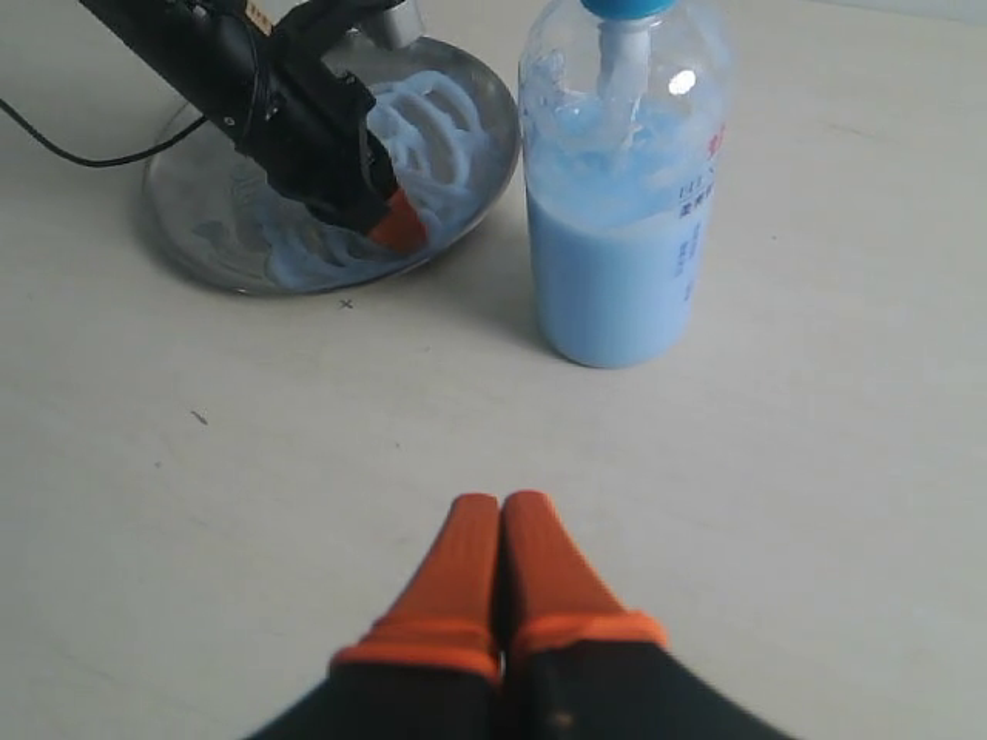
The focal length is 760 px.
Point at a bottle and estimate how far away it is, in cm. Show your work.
Location: (617, 201)
Endpoints: (526, 184), (714, 184)
Size in the image = 714 - 526 = 188 px
Actual size ≈ 8.0 cm
Distance = focal length * actual size / size in the image = 760 * 8.0 / 188 = 32.3 cm
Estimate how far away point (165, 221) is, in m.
0.51
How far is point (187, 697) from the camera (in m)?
0.35
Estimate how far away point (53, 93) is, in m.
0.62
